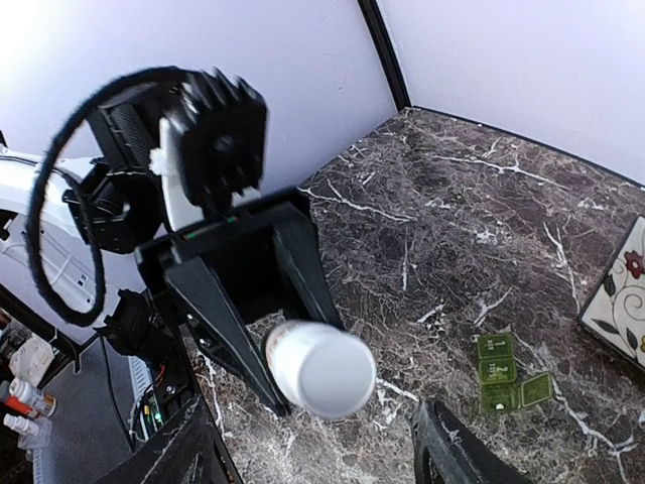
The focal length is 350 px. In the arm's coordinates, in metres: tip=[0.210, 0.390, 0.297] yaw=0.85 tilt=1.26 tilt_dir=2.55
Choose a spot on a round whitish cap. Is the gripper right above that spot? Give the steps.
Round whitish cap: pixel (337, 375)
Spot straight below the gripper: (328, 427)
Gap right in the picture ≈ 0.005 m
Gap up in the picture ≈ 0.015 m
Picture right, in the arm's axes = (cos(yaw), sin(yaw)) = (cos(0.85), sin(0.85)) = (0.660, 0.751)
Picture up, in the arm's axes = (-sin(yaw), cos(yaw)) = (-0.751, 0.660)
Move = gap right * picture right + gap up * picture up = 0.005 * (0.660, 0.751) + 0.015 * (-0.751, 0.660) = (-0.008, 0.014) m
Target = tip + move = (0.210, 0.390) + (-0.008, 0.014) = (0.202, 0.404) m
Distance to move = sqrt((-0.008)^2 + 0.014^2) = 0.016 m
Lined up (within 0.02 m)? 0.016 < 0.02, so yes
